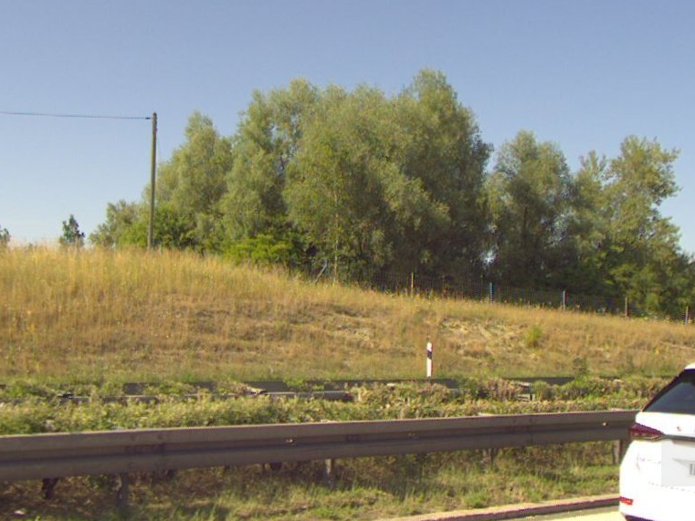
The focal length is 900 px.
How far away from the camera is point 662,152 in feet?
244

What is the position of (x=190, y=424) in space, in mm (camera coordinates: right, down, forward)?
(-1168, 1175, 6566)

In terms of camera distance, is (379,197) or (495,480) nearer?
(495,480)

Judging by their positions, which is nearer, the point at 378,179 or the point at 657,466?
the point at 657,466

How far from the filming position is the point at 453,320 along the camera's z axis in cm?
3843

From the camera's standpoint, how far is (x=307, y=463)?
7.99 m

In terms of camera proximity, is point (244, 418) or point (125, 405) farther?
point (244, 418)

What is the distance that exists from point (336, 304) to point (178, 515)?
2900cm

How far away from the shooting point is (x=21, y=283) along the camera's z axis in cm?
2703

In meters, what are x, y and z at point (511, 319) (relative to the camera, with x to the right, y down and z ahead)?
(7.07, 2.54, 41.08)

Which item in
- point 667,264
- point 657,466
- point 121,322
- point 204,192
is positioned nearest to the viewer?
point 657,466

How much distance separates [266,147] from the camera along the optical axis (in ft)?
190

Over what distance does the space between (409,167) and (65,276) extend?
29.3m

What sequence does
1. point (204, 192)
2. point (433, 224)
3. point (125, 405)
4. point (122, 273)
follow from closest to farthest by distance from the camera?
point (125, 405)
point (122, 273)
point (433, 224)
point (204, 192)

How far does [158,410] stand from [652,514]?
3996 millimetres

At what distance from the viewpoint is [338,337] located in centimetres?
3296

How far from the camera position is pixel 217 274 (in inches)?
1320

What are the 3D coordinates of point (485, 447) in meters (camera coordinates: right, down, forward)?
(0.60, 0.80, 4.10)

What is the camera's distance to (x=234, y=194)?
170 ft

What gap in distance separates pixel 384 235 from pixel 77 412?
4499 cm

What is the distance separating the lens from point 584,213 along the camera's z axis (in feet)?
230

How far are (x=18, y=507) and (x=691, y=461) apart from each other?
14.6 feet

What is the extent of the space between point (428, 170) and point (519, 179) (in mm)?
15231
